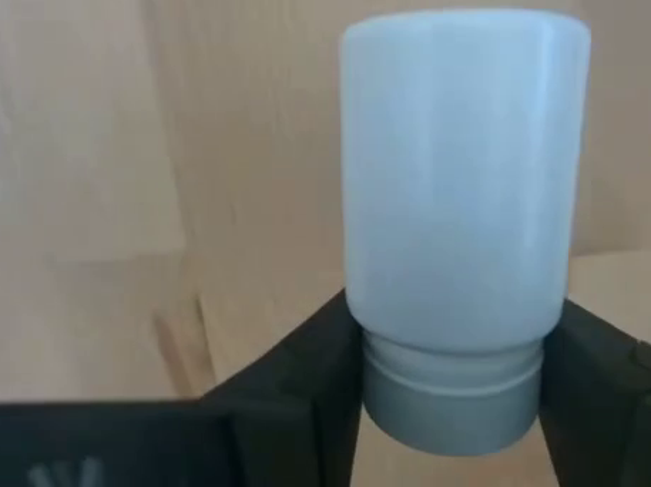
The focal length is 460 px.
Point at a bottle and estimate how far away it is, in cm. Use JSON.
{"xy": [463, 79], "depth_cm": 6.7}
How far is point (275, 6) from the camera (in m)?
0.142
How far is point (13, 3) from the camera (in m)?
0.135
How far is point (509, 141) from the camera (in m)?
0.069
